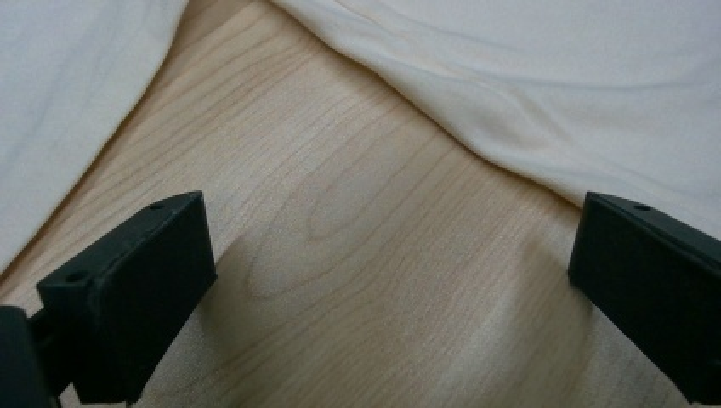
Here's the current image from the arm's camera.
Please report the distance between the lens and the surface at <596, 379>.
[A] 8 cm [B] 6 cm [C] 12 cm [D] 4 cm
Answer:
[A]
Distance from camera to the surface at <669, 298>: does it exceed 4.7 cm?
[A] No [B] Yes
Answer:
[B]
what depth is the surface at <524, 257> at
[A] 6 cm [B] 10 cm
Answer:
[B]
